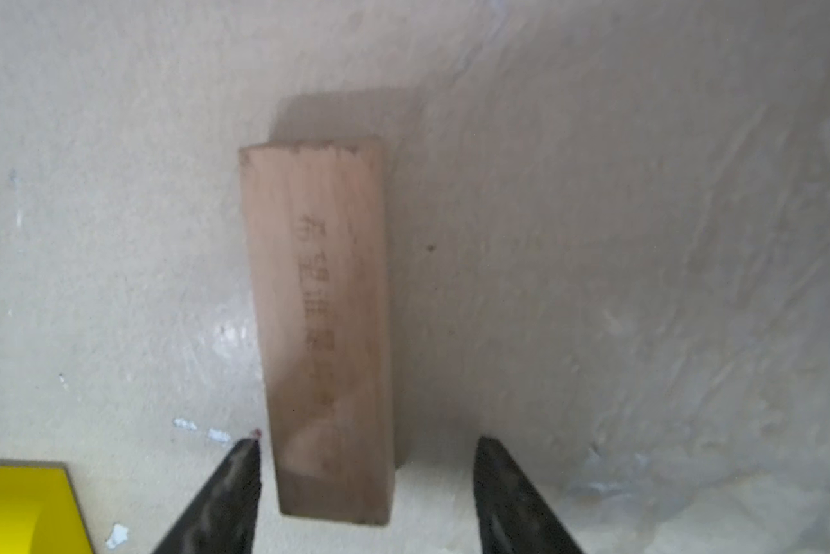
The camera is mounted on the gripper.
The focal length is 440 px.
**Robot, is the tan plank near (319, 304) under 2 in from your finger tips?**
Yes

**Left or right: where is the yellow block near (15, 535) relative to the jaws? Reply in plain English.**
For the yellow block near (15, 535), it's left.

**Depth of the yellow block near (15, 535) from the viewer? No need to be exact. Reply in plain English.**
It's about 4 in away.

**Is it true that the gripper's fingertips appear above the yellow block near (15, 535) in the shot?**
Yes.

